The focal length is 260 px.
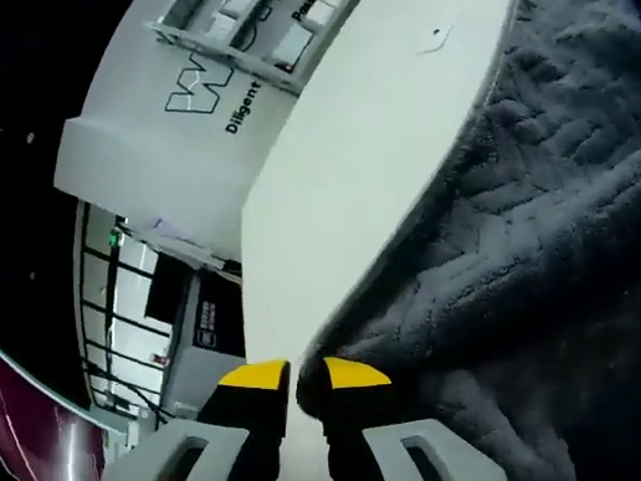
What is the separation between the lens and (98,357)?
328.2cm

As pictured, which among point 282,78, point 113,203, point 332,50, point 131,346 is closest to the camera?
point 332,50

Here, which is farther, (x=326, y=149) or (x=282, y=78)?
(x=282, y=78)

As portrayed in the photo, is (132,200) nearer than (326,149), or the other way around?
(326,149)

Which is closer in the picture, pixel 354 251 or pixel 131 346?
pixel 354 251

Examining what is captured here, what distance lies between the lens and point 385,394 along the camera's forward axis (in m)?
0.072

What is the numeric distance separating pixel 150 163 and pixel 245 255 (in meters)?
2.089

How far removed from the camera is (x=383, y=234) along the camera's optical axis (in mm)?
196

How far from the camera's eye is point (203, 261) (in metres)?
2.109

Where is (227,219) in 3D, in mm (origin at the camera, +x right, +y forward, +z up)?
(-856, 2336, 199)

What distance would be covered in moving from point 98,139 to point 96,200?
595 mm

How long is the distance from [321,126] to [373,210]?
27.5cm

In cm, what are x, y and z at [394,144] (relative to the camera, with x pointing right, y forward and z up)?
(6.7, 22.0, 8.6)

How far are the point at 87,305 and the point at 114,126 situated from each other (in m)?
2.984

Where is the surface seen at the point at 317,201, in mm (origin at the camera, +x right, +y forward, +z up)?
(-4, 325, 48)

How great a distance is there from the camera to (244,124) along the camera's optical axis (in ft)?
7.141

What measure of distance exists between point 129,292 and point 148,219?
1800 mm

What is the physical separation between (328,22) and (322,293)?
222.6 centimetres

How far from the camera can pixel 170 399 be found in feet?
5.508

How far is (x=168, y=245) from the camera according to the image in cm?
197.0

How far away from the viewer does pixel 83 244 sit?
2483mm

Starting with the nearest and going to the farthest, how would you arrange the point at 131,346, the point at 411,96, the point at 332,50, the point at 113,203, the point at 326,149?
the point at 411,96, the point at 326,149, the point at 332,50, the point at 113,203, the point at 131,346

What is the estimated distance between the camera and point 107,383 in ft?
11.427
